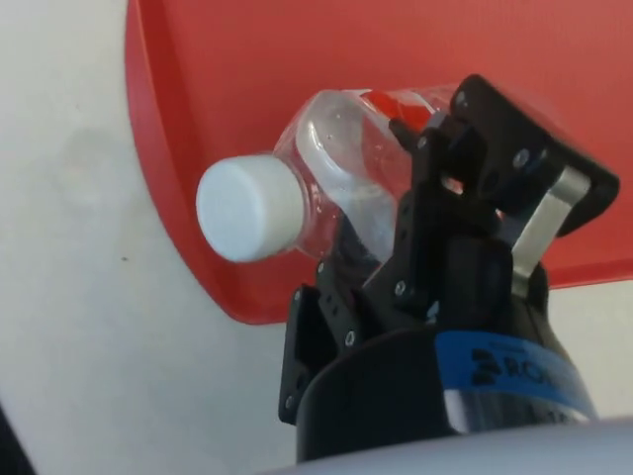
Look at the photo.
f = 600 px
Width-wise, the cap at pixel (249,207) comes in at 4.4 cm.
